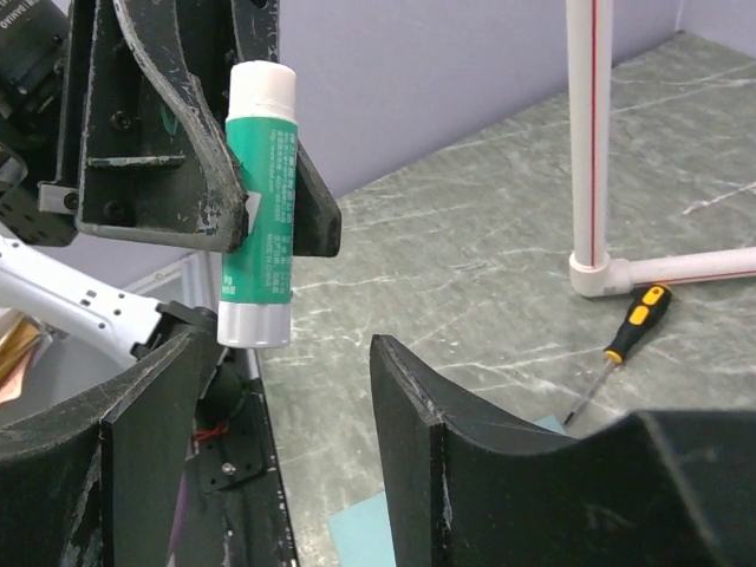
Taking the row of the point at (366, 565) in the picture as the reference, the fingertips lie above it.
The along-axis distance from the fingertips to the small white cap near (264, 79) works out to 0.041 m.
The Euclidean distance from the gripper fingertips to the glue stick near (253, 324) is 0.023 m.
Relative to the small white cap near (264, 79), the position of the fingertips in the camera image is lower.
